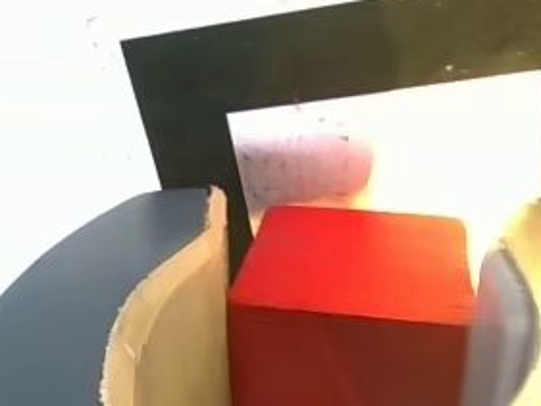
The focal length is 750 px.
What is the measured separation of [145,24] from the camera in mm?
149

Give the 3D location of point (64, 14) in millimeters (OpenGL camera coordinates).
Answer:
(-41, 37, -149)

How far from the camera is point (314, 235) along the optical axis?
0.486 ft

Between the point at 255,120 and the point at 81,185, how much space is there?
4.3 centimetres

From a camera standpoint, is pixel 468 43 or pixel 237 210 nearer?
pixel 468 43

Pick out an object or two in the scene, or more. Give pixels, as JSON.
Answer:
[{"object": "red cube", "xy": [351, 345]}]

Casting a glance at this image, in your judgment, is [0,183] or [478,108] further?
[0,183]

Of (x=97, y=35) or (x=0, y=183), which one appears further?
(x=0, y=183)

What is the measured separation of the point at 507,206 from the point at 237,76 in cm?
6.2

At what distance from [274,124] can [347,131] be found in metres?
0.015

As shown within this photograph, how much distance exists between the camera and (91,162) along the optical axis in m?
0.165

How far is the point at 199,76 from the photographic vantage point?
153 millimetres

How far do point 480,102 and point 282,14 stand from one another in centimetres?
4.2

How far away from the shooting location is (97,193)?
0.169 m

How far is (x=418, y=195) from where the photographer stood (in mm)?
161

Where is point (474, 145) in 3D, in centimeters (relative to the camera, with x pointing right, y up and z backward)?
(4.0, 1.1, -15.4)

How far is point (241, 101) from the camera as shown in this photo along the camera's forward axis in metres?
0.155

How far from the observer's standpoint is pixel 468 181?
0.521ft
